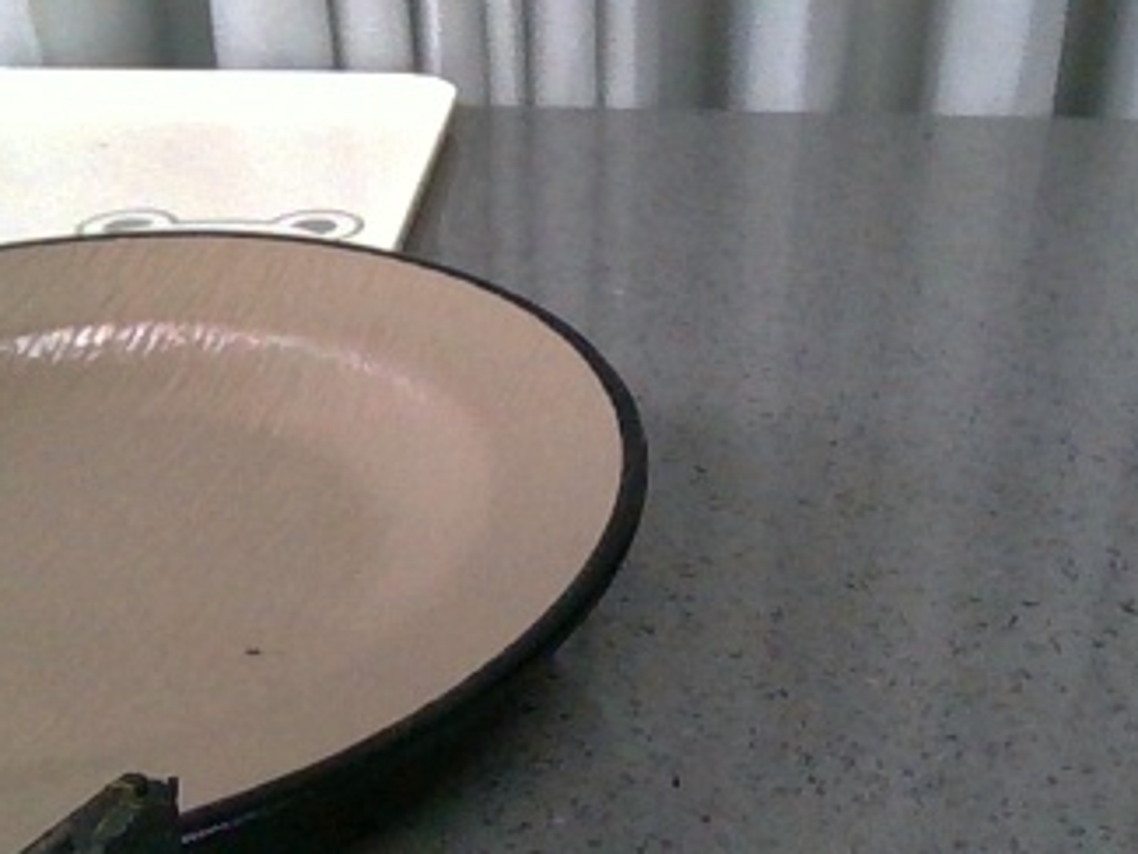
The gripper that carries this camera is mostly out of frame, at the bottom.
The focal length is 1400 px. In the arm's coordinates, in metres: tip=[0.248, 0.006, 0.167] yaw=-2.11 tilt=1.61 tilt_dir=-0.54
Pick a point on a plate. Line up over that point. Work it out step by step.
Plate: pixel (12, 526)
Spot straight below the gripper: below the picture
Offset right in the picture: about -0.137 m
Offset up in the picture: about 0.184 m
Picture right, in the arm's axes = (cos(yaw), sin(yaw)) = (cos(-2.11), sin(-2.11)) = (-0.513, -0.858)
Picture up, in the arm's axes = (-sin(yaw), cos(yaw)) = (0.858, -0.513)
Move = offset right * picture right + offset up * picture up = -0.137 * (-0.513, -0.858) + 0.184 * (0.858, -0.513) = (0.228, 0.023) m
New position = tip + move = (0.248, 0.006) + (0.228, 0.023) = (0.476, 0.029) m
Length of the move = sqrt(0.228^2 + 0.023^2) = 0.229 m
Already lined up (within 0.02 m)? 0.229 >= 0.02, so no
